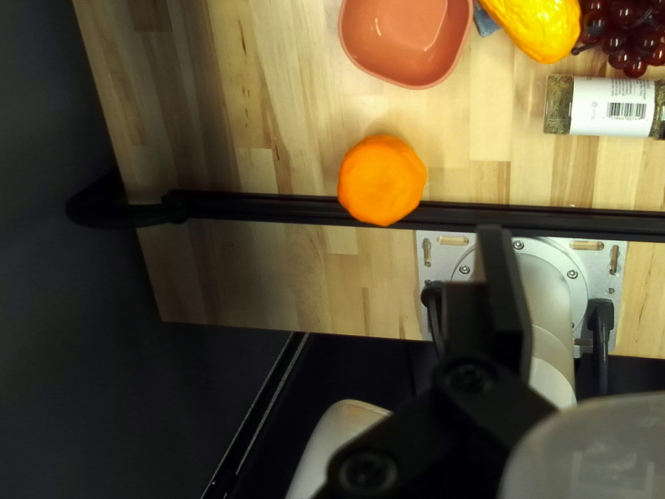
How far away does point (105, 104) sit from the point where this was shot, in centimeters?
About 62.8 centimeters from the camera.
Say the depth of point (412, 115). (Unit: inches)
Depth: 21.5 inches.
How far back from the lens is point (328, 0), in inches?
Roughly 20.5 inches.
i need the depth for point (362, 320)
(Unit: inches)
It's about 26.3 inches away.
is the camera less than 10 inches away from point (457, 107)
no
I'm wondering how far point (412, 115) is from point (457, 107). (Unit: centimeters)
Around 3.9 centimeters.
